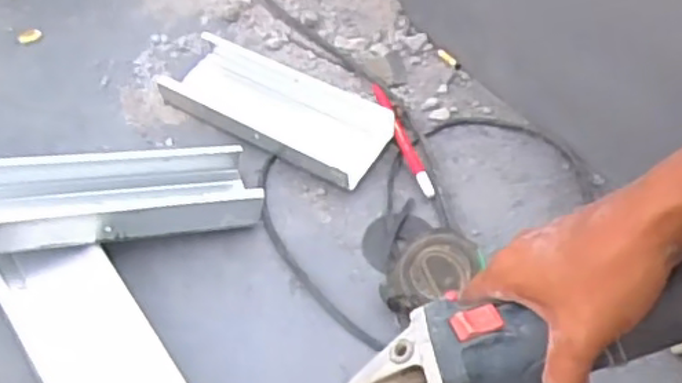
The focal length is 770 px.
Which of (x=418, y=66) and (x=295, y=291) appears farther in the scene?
(x=418, y=66)

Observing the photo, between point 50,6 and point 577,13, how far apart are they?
573mm

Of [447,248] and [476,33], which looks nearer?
[447,248]

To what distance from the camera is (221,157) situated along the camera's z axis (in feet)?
2.244

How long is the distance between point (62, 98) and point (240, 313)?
0.309m

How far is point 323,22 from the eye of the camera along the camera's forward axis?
2.791 feet

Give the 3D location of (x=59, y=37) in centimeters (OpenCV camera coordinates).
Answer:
(-30.3, -16.6, 83.2)

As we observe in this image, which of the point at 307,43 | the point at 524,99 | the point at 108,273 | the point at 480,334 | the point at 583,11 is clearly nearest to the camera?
the point at 480,334

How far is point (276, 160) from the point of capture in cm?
70.5

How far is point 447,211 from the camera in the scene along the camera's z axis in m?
0.679

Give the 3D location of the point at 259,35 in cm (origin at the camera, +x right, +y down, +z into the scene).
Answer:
(-8.9, -17.1, 84.1)

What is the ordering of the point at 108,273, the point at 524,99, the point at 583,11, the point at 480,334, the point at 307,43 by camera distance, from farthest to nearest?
the point at 307,43 → the point at 524,99 → the point at 583,11 → the point at 108,273 → the point at 480,334

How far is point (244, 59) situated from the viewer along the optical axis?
2.505 feet

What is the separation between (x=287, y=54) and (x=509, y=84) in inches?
9.30

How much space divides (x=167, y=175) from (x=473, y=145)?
28.8cm

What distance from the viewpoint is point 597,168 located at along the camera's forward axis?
2.338 ft

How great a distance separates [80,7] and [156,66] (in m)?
0.144

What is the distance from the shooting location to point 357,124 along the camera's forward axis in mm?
718

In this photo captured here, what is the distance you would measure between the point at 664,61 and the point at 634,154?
94mm

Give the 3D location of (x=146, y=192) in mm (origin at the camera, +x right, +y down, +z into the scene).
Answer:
(-166, 1, 659)

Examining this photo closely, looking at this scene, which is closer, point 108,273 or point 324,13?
point 108,273

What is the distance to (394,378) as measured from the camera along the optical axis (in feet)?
1.484

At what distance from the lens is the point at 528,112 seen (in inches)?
29.61
